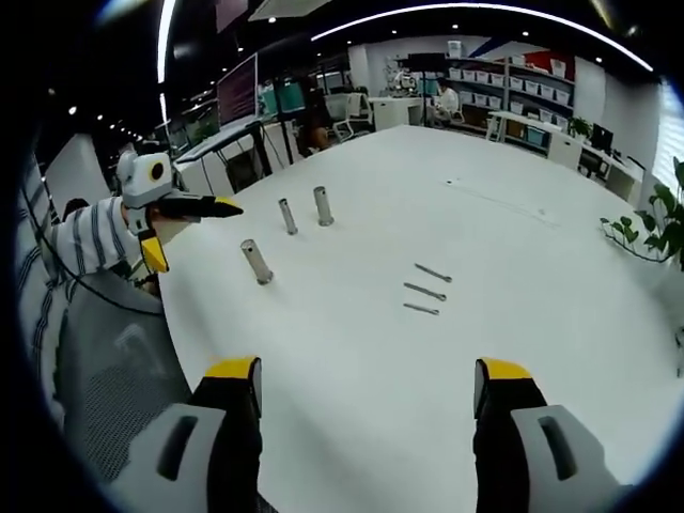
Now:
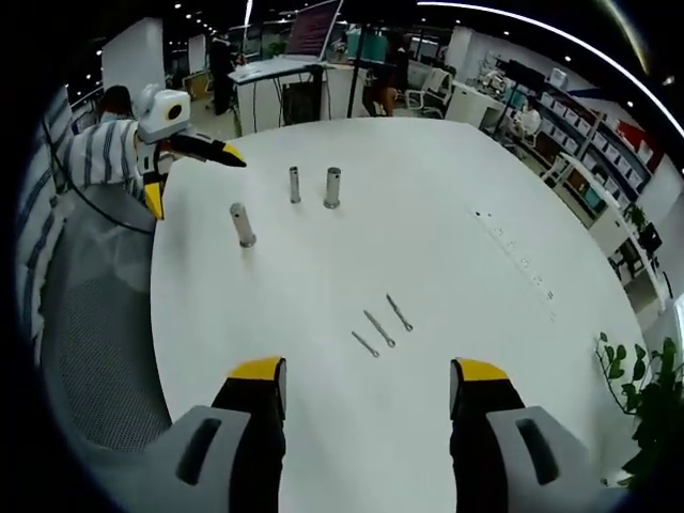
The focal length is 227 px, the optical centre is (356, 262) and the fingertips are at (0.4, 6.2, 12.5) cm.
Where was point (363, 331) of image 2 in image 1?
[413, 299]
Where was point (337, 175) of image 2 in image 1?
[323, 192]
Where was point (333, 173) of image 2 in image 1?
[320, 191]
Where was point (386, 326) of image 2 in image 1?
[429, 287]
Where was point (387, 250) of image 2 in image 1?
[394, 235]
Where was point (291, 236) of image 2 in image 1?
[304, 258]
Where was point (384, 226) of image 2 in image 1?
[380, 220]
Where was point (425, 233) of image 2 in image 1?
[418, 211]
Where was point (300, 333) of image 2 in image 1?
[358, 327]
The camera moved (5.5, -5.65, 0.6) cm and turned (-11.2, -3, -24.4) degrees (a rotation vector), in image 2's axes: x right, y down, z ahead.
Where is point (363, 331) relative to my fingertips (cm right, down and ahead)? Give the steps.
Same point in image 1: (413, 299)
Lens distortion: small
Corrected for the turn = (413, 299) rotated by (11.2, 3, 24.4) degrees = (413, 278)
Shift in y = 278 − 331 = -53 px
Pixels from centre = 278 − 262 = 16 px
Depth = (focal length × move down − pixels from centre × move ahead) / shift = (227 × (-5.65) − 16 × 0.6) / (-53) = (-1282.55 − 9.6) / (-53) = -1292.15 / (-53) = 24.4 cm
Right of the camera ≈ 0.8 cm
Down from the camera ≈ 7.6 cm
From the fingertips = (right, down, depth) − fingertips = (0.8, 7.6, 24.4) − (0.4, 6.2, 12.5) = (0.4, 1.4, 11.9) cm
If I closed now, would that point be between the fingertips? no
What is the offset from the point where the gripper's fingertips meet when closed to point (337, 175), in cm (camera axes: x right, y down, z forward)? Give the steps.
Same point in image 1: (323, 192)
Lens distortion: small
Corrected for the turn = (323, 192) rotated by (11.2, 3, 24.4) degrees = (377, 135)
Shift in x = 377 − 337 = 40 px
Pixels from centre = 377 − 356 = 21 px
Depth = (focal length × move right − pixels from centre × move ahead) / shift = (227 × 5.5 − 21 × 0.6) / 40 = (1248.5 − 12.6) / 40 = 1235.9 / 40 = 30.9 cm
Right of the camera ≈ -2.8 cm
Down from the camera ≈ -12.4 cm
From the fingertips = (right, down, depth) − fingertips = (-2.8, -12.4, 30.9) − (0.4, 6.2, 12.5) = (-3.2, -18.6, 18.4) cm
If I closed now, would that point be between the fingertips? no
